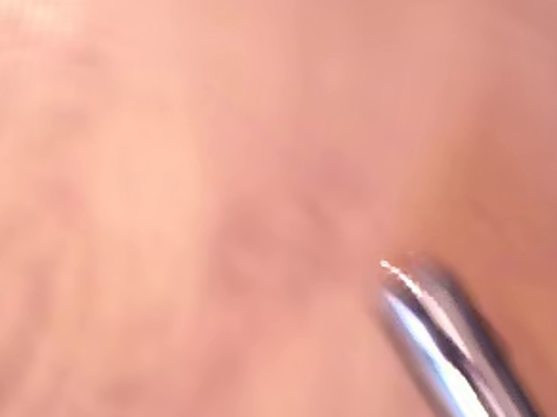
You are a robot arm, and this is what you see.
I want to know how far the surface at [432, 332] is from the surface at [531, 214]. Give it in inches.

1.3 inches.

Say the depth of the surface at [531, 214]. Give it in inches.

7.4 inches.

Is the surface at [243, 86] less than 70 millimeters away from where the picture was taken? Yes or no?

No.

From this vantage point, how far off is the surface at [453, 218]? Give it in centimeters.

18.6 centimeters.

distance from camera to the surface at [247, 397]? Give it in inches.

6.9 inches.

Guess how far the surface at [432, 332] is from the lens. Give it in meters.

0.181 meters.

